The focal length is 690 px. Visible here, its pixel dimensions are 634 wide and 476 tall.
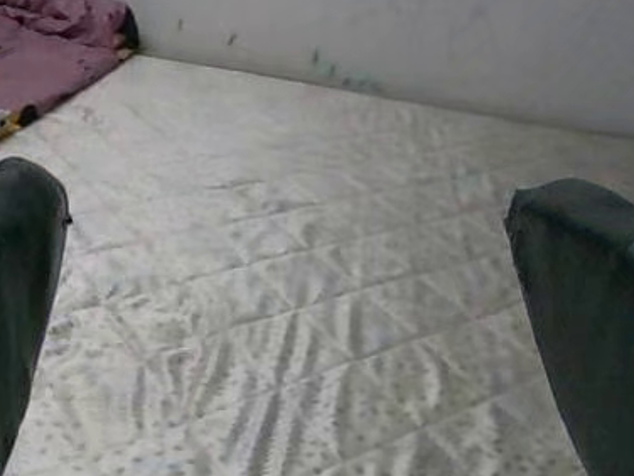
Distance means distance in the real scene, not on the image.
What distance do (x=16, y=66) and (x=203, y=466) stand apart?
35.55 inches

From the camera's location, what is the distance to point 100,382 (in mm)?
630

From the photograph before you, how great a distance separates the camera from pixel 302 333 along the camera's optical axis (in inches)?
29.06

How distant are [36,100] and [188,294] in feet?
1.753

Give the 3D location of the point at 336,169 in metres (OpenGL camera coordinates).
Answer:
(0.028, 0.108, -1.090)

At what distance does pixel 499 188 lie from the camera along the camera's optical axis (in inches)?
44.44

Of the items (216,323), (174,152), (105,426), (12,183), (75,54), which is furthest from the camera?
(75,54)

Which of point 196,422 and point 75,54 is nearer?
point 196,422

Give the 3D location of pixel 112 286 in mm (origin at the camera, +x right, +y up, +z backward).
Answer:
(-226, -53, -750)

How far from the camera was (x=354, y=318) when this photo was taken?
774mm

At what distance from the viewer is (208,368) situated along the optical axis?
0.669 metres

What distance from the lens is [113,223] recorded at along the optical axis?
0.858m

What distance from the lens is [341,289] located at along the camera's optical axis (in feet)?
2.680

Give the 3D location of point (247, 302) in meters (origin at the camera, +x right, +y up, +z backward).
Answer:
(-0.078, -0.070, -0.764)

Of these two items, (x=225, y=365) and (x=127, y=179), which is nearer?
(x=225, y=365)

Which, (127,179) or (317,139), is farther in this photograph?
(317,139)

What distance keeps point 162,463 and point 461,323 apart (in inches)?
14.93

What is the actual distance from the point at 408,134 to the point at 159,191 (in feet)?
1.682

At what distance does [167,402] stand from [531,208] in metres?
0.567

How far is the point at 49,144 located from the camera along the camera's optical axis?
101.4cm

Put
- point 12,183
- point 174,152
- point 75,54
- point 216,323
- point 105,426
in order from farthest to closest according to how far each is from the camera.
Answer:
point 75,54 > point 174,152 > point 216,323 > point 105,426 > point 12,183

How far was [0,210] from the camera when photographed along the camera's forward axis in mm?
77

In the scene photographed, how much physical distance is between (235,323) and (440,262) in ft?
0.996
